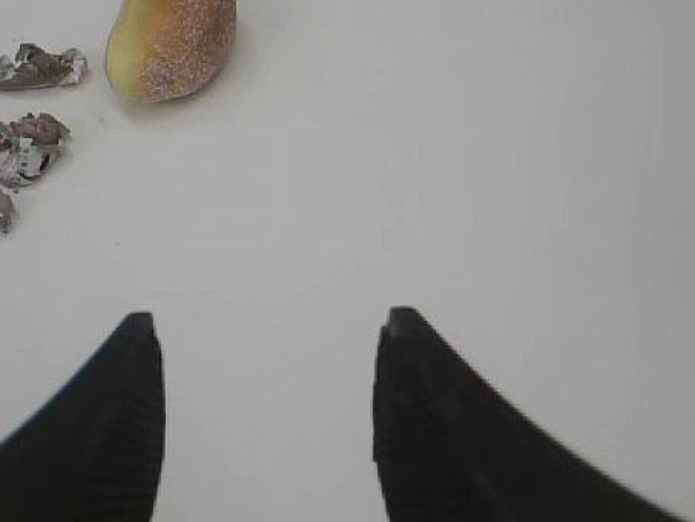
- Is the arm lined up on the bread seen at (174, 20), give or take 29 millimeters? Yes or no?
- no
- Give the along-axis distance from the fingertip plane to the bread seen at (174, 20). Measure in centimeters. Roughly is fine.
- The along-axis distance from the fingertips to the bread seen at (174, 20) works out to 30 centimeters.
